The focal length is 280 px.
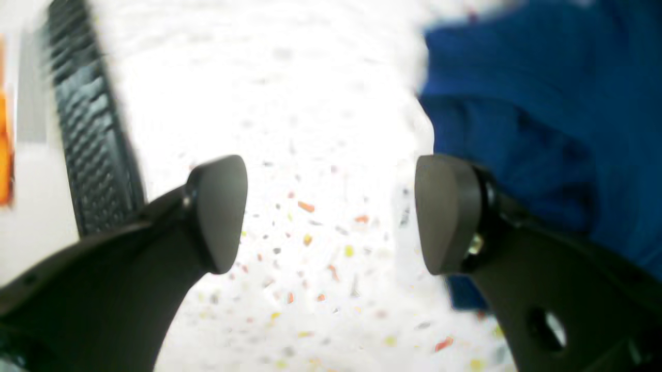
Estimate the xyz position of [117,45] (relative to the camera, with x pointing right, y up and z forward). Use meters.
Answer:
(-0.288, 0.189, 0.364)

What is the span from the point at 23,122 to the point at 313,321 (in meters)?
0.58

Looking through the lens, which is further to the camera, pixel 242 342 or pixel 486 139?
pixel 242 342

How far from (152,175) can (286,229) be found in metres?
0.21

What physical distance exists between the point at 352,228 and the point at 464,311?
0.382 feet

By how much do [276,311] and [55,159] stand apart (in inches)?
17.24

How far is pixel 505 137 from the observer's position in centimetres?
20.7

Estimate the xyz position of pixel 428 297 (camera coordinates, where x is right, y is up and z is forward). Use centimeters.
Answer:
(8.0, -9.4, 24.2)

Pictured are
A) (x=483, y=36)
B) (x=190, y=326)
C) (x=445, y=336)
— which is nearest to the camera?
(x=483, y=36)

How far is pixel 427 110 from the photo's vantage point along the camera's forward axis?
0.750 feet

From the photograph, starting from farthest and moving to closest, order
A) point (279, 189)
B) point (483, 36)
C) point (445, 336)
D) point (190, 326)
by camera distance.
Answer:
point (190, 326)
point (279, 189)
point (445, 336)
point (483, 36)

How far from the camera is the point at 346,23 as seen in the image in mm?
248

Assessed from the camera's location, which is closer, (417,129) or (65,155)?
(417,129)

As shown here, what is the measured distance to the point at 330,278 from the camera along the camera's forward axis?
0.907 feet

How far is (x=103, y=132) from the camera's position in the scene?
14.63 inches

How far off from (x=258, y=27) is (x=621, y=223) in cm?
34.2

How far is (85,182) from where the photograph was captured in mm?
389

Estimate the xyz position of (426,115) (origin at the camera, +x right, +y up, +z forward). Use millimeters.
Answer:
(75, 61, 231)

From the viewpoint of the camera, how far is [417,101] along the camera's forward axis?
233 millimetres

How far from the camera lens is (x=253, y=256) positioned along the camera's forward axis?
31.0 cm

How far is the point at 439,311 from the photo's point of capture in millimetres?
240

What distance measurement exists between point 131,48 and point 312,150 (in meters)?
0.29
